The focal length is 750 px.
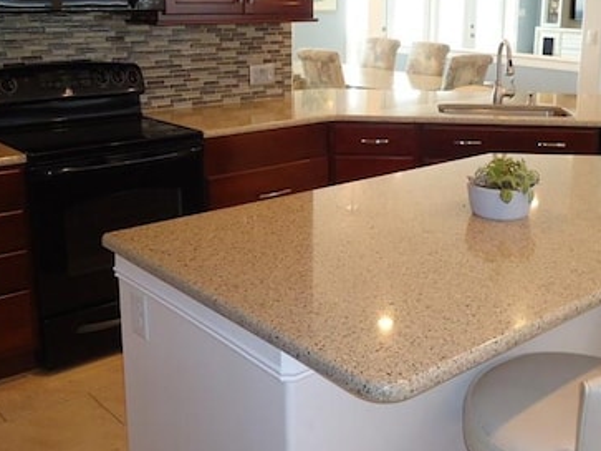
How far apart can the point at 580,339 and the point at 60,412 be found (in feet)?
5.79

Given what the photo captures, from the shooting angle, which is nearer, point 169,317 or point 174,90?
point 169,317

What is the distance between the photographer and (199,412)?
1.67 meters

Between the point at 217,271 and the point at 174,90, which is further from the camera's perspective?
the point at 174,90

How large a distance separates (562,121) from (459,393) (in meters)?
2.10

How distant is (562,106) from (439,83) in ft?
9.30

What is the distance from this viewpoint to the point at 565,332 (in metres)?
1.96

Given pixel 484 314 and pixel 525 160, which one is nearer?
pixel 484 314

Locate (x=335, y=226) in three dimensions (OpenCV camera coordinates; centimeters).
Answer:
(9, 0, 185)

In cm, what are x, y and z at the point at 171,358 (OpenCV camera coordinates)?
(-28, 29, 173)

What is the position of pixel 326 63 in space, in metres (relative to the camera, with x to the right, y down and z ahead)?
(0.23, -1.39, 6.40)

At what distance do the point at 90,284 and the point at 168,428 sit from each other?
4.31 feet

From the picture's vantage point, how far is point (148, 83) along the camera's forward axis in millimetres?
3731

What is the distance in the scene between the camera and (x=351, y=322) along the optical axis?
1.31 meters

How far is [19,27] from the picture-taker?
10.8 feet

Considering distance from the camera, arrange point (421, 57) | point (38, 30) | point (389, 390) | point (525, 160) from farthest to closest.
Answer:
point (421, 57) > point (38, 30) > point (525, 160) > point (389, 390)

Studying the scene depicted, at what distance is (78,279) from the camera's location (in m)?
2.97

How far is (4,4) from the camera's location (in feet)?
9.60

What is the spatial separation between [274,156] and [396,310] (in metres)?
2.18

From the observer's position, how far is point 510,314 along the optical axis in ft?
4.36

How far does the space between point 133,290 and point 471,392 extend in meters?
0.80

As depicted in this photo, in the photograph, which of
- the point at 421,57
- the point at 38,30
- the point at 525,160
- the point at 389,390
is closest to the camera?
the point at 389,390

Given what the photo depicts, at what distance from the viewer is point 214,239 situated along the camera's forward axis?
175 centimetres
